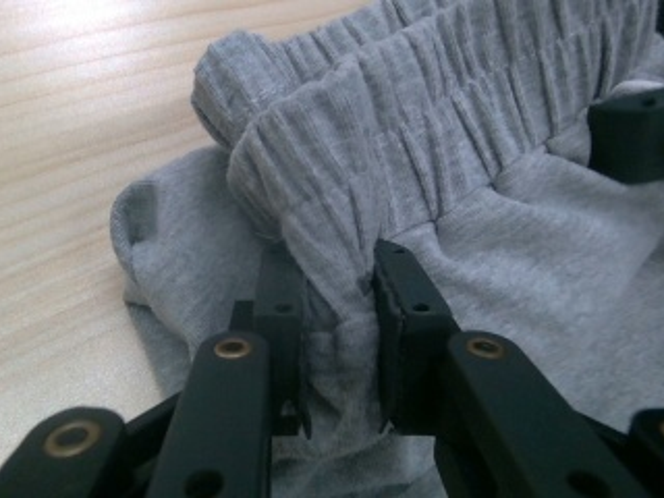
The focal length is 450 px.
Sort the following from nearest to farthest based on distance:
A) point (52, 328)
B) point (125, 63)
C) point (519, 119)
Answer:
point (52, 328) < point (519, 119) < point (125, 63)

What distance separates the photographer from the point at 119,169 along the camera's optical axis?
0.139 m

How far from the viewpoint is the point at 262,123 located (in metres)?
0.092

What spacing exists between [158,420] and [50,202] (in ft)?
0.303

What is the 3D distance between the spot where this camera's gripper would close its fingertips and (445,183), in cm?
3.8

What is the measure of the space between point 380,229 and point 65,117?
11.2 cm

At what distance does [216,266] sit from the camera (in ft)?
0.318

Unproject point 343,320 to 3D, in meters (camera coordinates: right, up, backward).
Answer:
(0.002, -0.014, -0.091)

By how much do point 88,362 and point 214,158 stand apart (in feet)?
0.201

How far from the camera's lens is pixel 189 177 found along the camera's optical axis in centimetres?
10.5

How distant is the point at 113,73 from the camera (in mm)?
156

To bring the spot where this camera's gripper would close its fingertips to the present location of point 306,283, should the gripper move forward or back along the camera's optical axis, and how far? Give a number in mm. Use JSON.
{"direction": "back", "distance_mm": 23}

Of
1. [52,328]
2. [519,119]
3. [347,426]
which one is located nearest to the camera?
[347,426]

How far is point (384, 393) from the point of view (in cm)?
8.3

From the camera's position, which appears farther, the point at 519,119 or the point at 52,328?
the point at 519,119

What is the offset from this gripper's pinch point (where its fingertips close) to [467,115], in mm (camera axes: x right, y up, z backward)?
(38, 44, -13)

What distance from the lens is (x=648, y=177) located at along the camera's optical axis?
107 millimetres

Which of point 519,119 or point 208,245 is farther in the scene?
point 519,119

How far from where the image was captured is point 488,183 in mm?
129

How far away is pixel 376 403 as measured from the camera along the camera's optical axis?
0.286ft

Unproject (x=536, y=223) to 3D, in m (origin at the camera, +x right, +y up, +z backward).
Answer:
(0.052, 0.007, -0.121)

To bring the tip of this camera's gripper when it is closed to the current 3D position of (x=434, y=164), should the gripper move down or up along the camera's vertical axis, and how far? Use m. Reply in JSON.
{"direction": "up", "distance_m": 0.029}

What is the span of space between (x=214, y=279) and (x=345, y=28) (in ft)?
0.223

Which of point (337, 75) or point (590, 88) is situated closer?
point (337, 75)

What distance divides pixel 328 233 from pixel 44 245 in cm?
8.4

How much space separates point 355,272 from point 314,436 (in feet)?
0.109

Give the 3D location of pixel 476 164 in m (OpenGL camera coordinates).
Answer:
(0.038, 0.022, -0.124)
